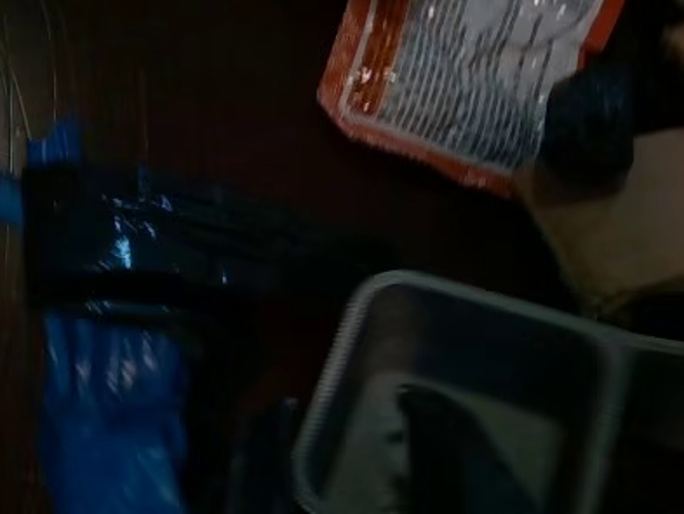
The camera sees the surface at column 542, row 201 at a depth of 6.6 inches.
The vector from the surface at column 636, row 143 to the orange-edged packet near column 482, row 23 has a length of 1.9 inches.
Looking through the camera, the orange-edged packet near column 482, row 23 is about 7.2 inches away.
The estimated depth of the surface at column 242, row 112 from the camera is 6.5 inches.
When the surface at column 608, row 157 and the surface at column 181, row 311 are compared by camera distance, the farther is the surface at column 608, row 157.
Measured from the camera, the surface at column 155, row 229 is 4.8 inches away.
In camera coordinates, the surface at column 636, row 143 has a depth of 6.9 inches.
